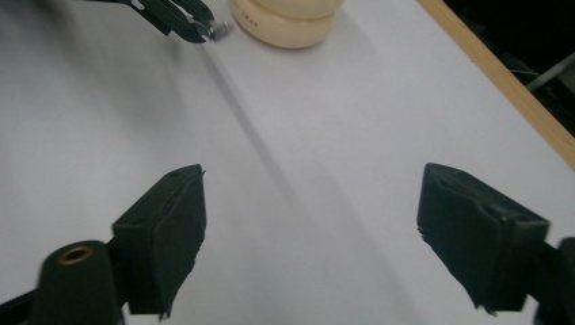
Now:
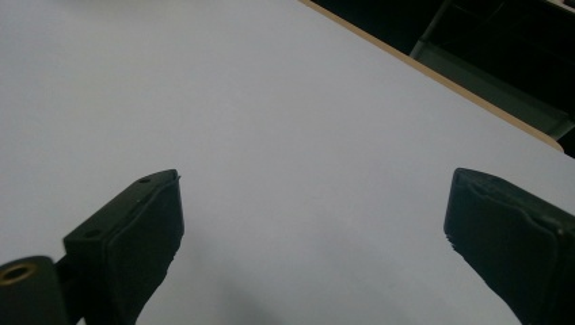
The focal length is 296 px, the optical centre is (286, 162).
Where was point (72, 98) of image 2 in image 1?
[229, 243]
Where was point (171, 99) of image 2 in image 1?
[315, 246]
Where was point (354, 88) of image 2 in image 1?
hidden
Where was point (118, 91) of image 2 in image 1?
[268, 232]
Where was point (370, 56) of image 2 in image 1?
[534, 162]
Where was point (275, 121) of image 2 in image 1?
[413, 287]
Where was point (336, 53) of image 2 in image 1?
[494, 158]
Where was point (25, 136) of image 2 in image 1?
[191, 301]
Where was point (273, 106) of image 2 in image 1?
[413, 260]
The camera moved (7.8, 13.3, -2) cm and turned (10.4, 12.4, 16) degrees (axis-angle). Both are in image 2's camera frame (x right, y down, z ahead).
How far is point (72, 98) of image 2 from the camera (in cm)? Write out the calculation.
Match in image 1: (229, 243)
Lens distortion: small
Without the rotation = (229, 243) rotated by (-10.4, -12.4, -16) degrees = (189, 336)
Parallax in y = 336 - 98 = 238 px
Pixels from centre = 336 - 162 = 174 px
Depth = (focal length · move down - pixels from centre · move ahead) / parallax = (296 · 13.3 - 174 · (-2)) / 238 = (3936.8 - (-348)) / 238 = 4284.8 / 238 = 18.0 cm
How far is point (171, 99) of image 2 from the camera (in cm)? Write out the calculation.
Match in image 1: (315, 246)
Lens distortion: small
Without the rotation = (315, 246) rotated by (-10.4, -12.4, -16) degrees = (282, 303)
Parallax in y = 303 - 99 = 204 px
Pixels from centre = 303 - 162 = 141 px
Depth = (focal length · move down - pixels from centre · move ahead) / parallax = (296 · 13.3 - 141 · (-2)) / 204 = (3936.8 - (-282)) / 204 = 4218.8 / 204 = 20.7 cm
